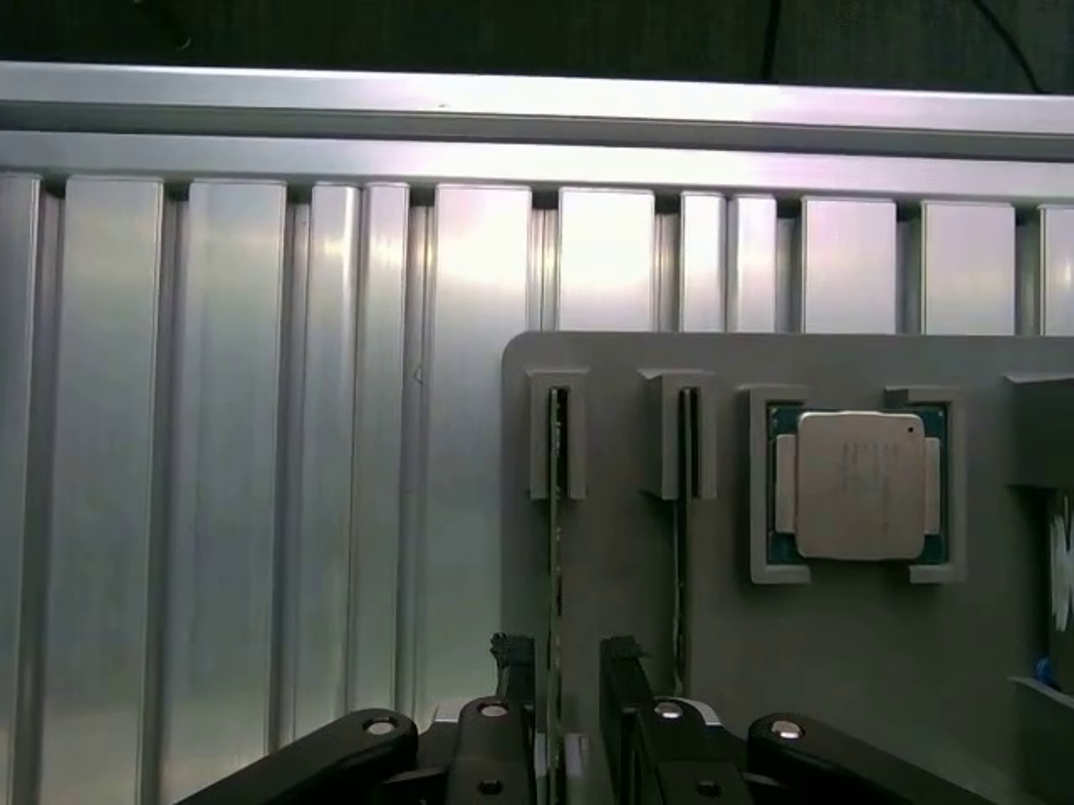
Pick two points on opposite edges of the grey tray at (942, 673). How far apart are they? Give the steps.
Actual size ≈ 17.1 cm
Edge pixels: (502, 555), (1045, 566)
Size in the image = √((1045 − 502)² + (566 − 555)²) = 543 px
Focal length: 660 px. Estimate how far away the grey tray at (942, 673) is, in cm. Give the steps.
Depth = focal length × actual size ÷ size in the image = 660 × 17.1 ÷ 543 = 20.8 cm
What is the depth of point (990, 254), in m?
0.215
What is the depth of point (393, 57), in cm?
105.5
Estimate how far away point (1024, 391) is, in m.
0.202
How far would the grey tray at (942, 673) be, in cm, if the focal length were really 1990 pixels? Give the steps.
Depth = focal length × actual size ÷ size in the image = 1990 × 17.1 ÷ 543 = 62.7 cm
